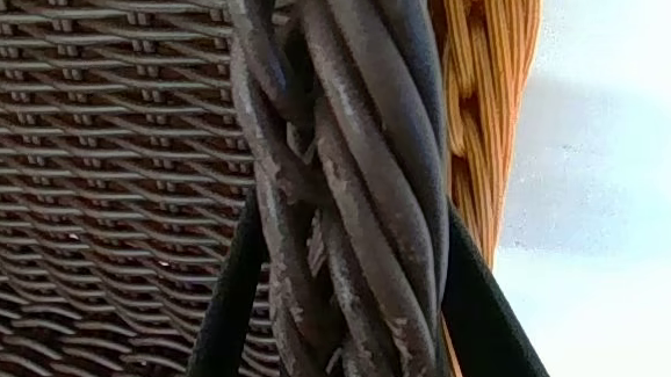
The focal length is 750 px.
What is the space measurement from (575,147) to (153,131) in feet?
0.45

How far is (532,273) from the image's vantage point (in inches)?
10.88

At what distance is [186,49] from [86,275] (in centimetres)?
9.3

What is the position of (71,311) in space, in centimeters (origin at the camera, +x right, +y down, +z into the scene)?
(-9.8, 4.5, 26.8)

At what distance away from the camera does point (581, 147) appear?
254mm

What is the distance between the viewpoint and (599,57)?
0.791 feet

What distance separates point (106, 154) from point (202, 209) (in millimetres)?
37

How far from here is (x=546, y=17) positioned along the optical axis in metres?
0.24

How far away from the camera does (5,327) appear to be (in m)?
0.27

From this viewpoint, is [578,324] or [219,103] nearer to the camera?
[219,103]

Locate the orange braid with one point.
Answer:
(482,33)

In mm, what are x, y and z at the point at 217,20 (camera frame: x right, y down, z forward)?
(-35, -49, 220)

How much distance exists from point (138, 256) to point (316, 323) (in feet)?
0.57

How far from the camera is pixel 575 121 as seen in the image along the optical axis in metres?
0.25

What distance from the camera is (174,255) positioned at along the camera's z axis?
0.25 m

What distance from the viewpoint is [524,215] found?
26.9cm
